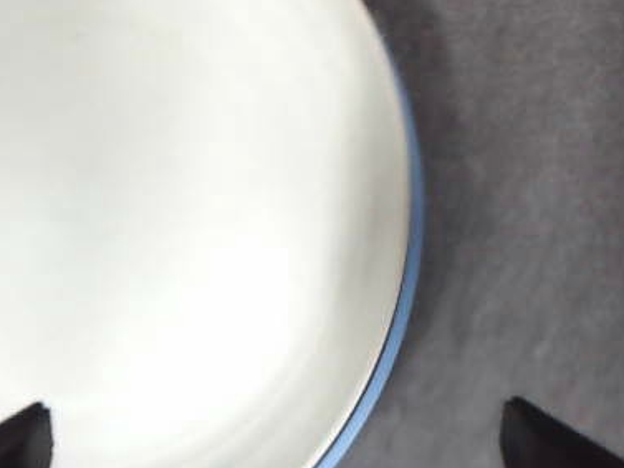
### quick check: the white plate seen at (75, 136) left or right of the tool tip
Looks like left.

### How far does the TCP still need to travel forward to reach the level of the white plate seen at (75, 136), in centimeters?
12.7 centimeters.

